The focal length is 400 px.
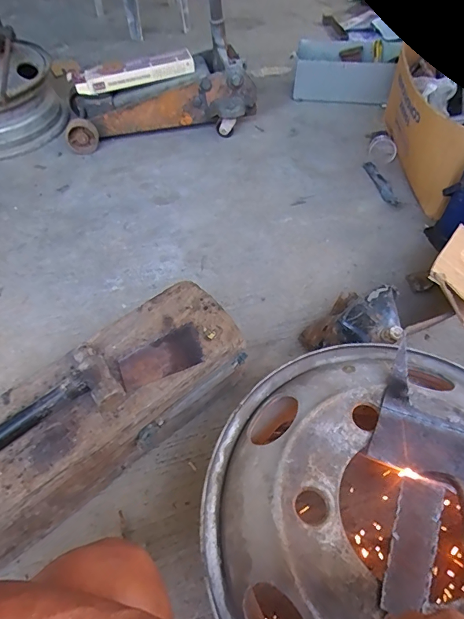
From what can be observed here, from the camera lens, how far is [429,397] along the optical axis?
0.480 meters

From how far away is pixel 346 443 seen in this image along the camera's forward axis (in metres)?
0.448

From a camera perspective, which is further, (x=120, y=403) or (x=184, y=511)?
(x=184, y=511)

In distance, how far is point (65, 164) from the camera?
112.3 cm

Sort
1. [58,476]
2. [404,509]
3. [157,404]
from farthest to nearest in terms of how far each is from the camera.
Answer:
1. [157,404]
2. [58,476]
3. [404,509]

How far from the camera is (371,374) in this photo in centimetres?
50.9

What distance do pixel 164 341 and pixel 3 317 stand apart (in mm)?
422

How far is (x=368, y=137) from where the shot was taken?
1221 mm

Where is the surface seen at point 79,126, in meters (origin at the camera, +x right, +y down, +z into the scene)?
(-0.432, -0.519, 1.125)

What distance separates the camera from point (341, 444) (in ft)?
1.467

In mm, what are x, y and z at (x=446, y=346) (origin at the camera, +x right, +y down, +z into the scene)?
(413, 72, 763)

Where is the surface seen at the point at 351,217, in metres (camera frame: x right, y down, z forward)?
(0.300, -0.232, 0.996)

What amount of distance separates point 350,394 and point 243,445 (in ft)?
0.473

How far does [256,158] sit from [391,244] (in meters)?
0.464

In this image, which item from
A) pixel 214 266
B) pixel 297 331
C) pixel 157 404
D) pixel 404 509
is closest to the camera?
pixel 404 509

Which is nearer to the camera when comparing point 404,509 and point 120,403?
point 404,509

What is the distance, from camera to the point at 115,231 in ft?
3.156

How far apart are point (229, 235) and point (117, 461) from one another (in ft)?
1.873

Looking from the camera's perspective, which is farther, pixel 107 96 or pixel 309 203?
pixel 107 96

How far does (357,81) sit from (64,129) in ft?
3.136

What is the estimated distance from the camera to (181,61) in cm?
112.6

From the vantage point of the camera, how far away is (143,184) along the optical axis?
1098 mm

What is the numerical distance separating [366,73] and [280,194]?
0.622m
